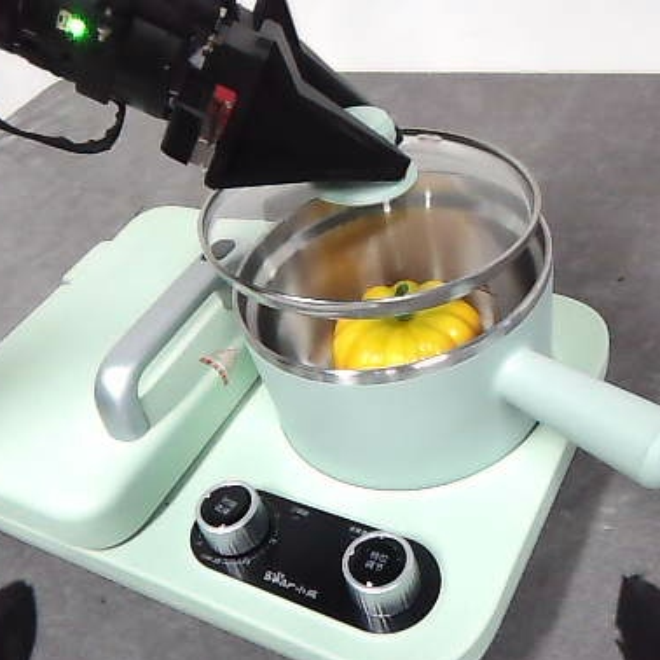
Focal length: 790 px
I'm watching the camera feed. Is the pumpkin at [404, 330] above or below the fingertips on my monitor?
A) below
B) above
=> B
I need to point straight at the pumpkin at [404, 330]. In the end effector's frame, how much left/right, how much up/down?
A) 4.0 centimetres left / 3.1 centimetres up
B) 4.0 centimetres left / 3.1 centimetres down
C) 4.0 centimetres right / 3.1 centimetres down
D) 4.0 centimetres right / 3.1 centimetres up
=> C
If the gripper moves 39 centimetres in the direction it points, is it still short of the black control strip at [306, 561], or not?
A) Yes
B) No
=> B
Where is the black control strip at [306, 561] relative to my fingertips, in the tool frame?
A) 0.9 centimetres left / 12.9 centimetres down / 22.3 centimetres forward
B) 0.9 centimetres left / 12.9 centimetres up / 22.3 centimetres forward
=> A
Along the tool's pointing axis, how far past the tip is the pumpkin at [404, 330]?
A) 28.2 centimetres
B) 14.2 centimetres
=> A
